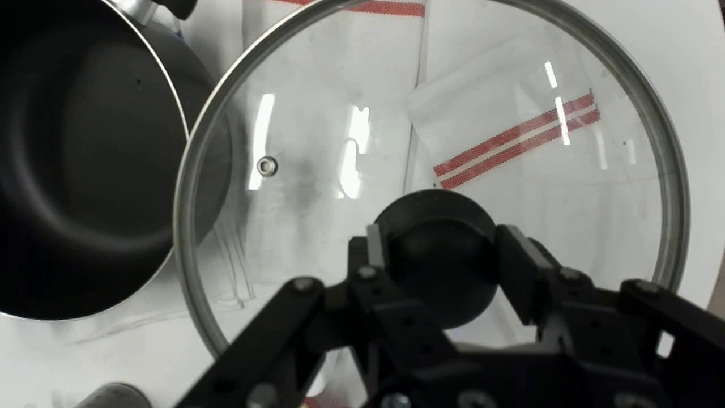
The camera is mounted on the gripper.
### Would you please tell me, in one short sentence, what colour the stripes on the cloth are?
The stripes are red.

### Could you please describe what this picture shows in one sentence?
A black robotic gripper is at the round black knob of a clear glass lid with a metal rim, with a dark pot and white cloths with red stripes on a white surface around it.

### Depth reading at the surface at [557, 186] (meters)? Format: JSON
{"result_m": 0.365}

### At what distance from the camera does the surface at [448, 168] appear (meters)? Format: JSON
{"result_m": 0.368}

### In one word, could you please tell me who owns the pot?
Unknown

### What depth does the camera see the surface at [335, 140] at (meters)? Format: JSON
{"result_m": 0.366}

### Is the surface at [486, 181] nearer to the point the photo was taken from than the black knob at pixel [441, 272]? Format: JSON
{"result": false}

